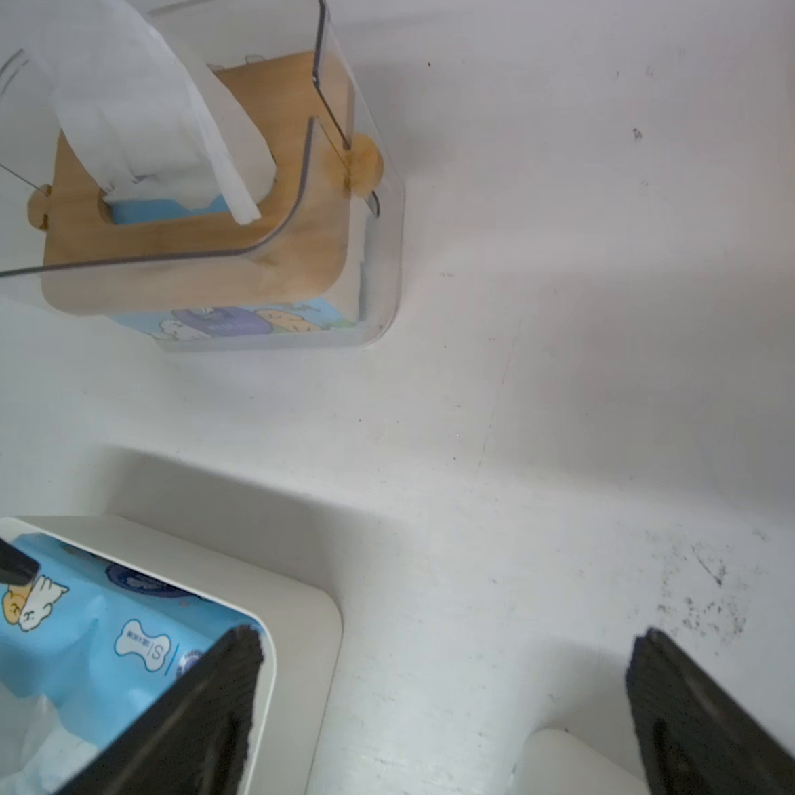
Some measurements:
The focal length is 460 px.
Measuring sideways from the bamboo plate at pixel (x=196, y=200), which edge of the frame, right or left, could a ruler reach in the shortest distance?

left

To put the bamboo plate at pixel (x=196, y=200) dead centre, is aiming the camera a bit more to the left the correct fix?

yes

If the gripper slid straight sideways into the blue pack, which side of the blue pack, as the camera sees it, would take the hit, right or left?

right

